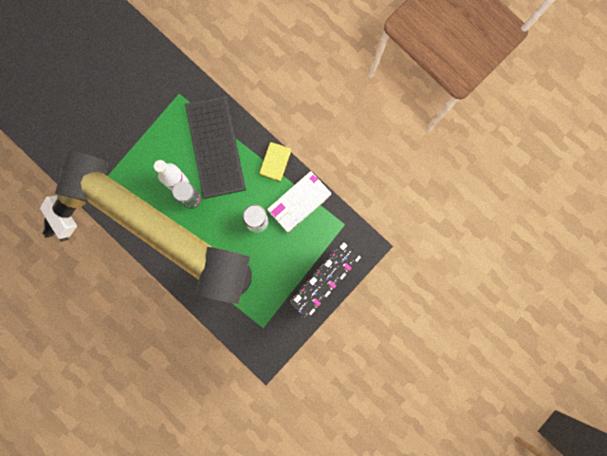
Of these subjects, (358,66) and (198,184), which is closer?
(198,184)

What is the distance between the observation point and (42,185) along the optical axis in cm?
235.2

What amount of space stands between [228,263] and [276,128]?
1461mm

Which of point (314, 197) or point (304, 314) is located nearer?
point (304, 314)

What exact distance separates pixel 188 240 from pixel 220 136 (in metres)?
0.540

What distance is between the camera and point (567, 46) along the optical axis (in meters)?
2.505

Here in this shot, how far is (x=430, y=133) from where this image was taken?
7.982 feet

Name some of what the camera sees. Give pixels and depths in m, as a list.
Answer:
- can [255,218]: 1.416 m
- keyboard [215,147]: 1.547 m
- bottle [169,174]: 1.366 m
- jar [186,195]: 1.405 m

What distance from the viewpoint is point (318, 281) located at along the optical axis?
123.2 cm

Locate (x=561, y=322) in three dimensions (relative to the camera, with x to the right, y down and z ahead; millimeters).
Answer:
(1184, 434, 2344)

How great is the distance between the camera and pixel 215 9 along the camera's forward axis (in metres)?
2.477

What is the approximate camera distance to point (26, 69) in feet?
5.167

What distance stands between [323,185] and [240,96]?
1.101 m

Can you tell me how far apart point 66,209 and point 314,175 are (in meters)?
0.679

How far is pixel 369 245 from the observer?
60.62 inches

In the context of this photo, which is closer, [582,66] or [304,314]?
[304,314]

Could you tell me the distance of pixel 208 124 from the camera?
155.2cm

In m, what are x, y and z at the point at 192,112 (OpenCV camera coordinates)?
(-0.340, -0.351, 1.555)
